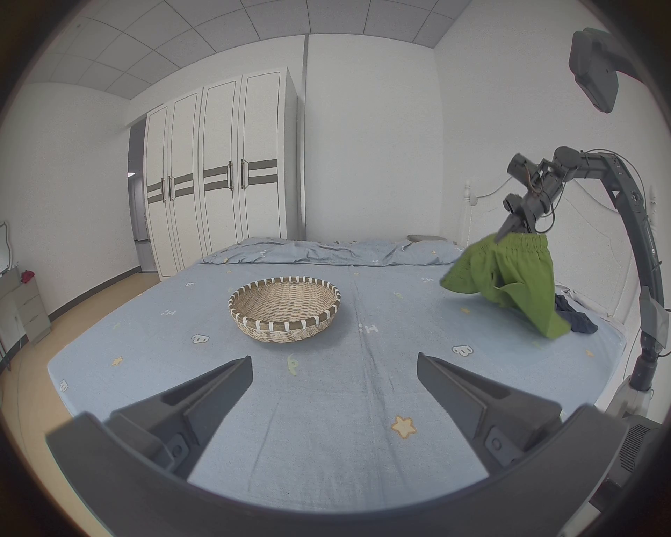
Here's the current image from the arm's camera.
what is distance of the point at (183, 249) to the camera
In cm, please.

142.2

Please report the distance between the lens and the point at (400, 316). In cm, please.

47.6

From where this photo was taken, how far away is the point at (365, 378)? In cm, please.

29.1

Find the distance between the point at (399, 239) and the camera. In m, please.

1.930

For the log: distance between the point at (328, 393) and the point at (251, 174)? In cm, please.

151.2

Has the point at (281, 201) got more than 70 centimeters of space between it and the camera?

yep

